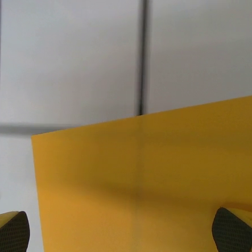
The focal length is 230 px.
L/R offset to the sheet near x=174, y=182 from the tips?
Maybe 2.3 cm to the right.
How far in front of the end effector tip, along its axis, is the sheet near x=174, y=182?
The sheet near x=174, y=182 is 1.3 cm ahead.
